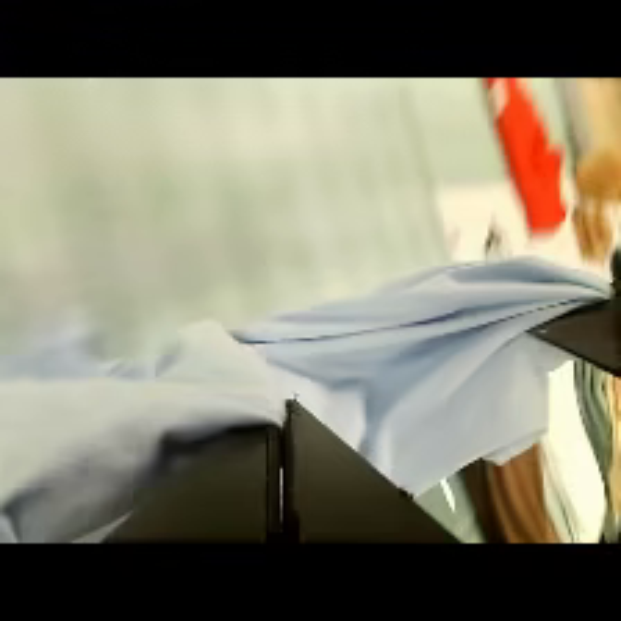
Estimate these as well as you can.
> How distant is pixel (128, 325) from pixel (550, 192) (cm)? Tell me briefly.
The Euclidean distance from pixel (550, 192) to pixel (128, 325) measures 106.3 centimetres.
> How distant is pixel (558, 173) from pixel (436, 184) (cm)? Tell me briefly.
The Euclidean distance from pixel (436, 184) to pixel (558, 173) measures 62.0 centimetres.
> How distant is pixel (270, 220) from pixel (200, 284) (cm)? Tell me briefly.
The Euclidean distance from pixel (200, 284) to pixel (270, 220) measures 10.6 centimetres.
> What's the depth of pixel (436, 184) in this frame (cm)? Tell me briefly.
From the viewpoint of this photo, pixel (436, 184) is 85.1 centimetres away.
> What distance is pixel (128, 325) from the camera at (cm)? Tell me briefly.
The estimated depth of pixel (128, 325) from the camera is 42.5 centimetres.
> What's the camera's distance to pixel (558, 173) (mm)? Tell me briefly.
The estimated depth of pixel (558, 173) from the camera is 1344 millimetres.
